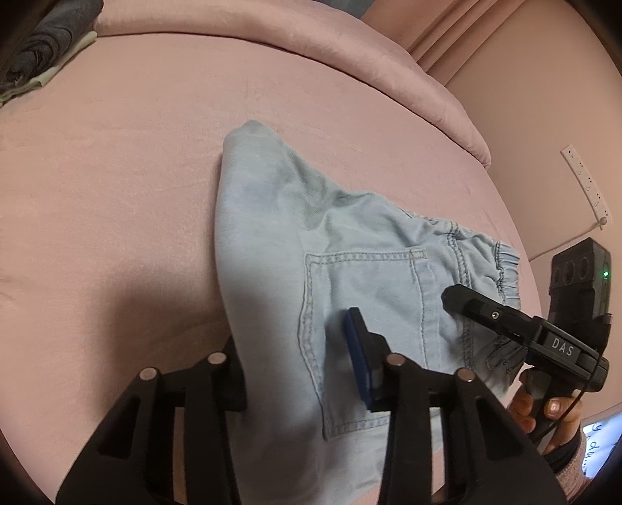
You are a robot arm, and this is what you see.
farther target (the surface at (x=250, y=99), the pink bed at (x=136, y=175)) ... The surface at (x=250, y=99)
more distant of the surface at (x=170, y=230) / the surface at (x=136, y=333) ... The surface at (x=170, y=230)
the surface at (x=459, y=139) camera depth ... 510 mm
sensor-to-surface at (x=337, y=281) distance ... 133 mm
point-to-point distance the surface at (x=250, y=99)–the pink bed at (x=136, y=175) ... 140 mm
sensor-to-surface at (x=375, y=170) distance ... 233 mm
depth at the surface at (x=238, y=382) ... 70 mm
